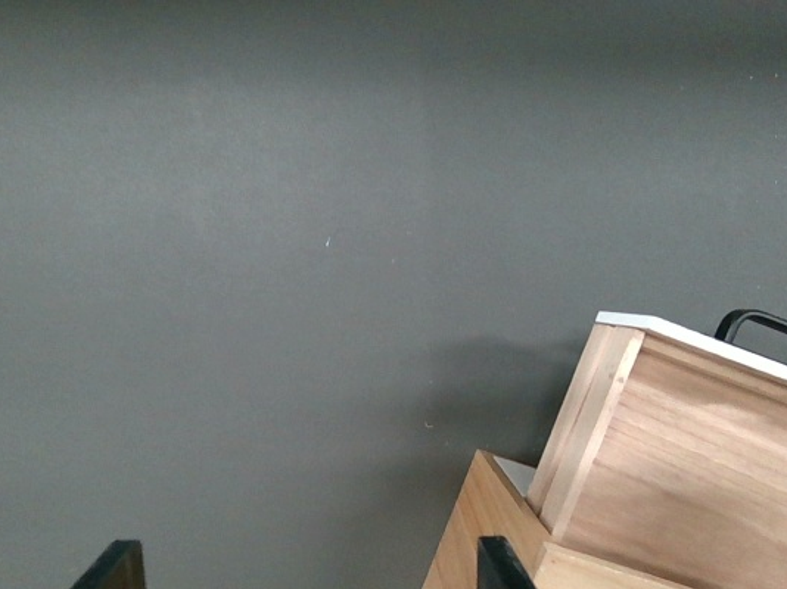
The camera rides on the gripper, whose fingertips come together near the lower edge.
Question: Straight-line distance, gripper fingertips to the black bar handle at [725, 332], in millimetres?
Answer: 381

